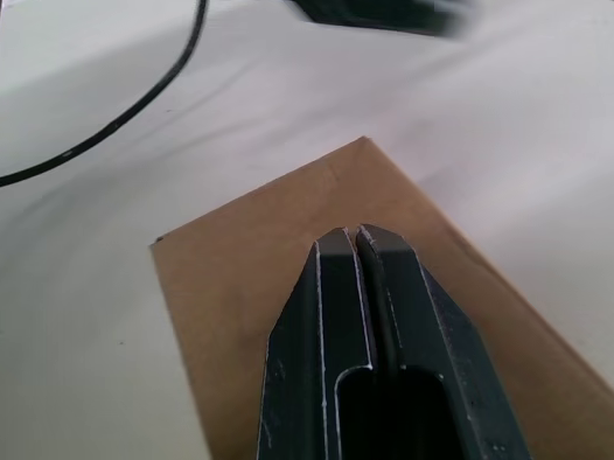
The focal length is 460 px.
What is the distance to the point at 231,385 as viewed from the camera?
9.2cm

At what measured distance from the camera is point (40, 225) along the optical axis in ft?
0.742

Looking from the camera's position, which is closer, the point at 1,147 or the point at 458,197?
the point at 458,197

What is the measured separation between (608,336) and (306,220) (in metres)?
0.095

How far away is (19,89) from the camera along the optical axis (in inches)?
12.82

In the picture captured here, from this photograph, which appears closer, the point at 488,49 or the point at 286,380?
the point at 286,380

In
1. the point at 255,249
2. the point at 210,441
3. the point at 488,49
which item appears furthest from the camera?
the point at 488,49

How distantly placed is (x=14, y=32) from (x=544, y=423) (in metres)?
0.479

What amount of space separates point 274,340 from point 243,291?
0.039 m

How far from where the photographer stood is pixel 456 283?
94 mm

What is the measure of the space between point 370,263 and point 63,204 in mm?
203

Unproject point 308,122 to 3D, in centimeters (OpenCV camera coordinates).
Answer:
(0.1, -5.3, 22.6)

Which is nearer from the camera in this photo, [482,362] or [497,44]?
[482,362]

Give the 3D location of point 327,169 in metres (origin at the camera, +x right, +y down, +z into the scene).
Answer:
(0.006, -0.017, 0.127)

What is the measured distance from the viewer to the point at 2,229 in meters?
0.231

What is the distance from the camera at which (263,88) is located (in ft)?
0.829

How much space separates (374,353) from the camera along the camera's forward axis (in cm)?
6.3

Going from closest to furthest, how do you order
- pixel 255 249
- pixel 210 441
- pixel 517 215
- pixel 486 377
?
pixel 486 377 → pixel 210 441 → pixel 255 249 → pixel 517 215

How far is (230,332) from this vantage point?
100mm

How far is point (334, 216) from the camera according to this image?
0.115m

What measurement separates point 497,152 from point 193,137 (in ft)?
0.491

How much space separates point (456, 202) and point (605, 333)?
0.216 feet

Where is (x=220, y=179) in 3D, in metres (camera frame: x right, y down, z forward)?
(-0.041, -0.024, 0.216)
